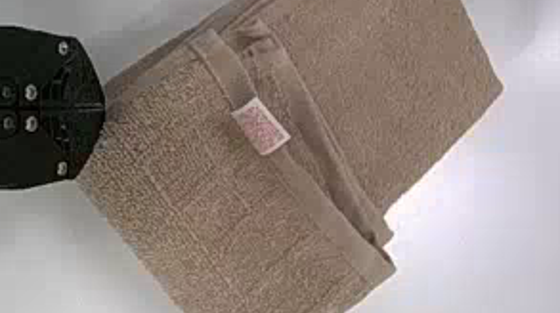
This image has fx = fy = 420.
Operator: Okay, and how long is the tag? (in centimeters) Round it. Number only.
Robot: 3
Operator: I'm wondering whether the tag is less wide than 4 cm. Yes or no?
Robot: Yes.
Operator: Depth of the tag from the viewer? (in centimeters) Round it. Number only.
Robot: 22
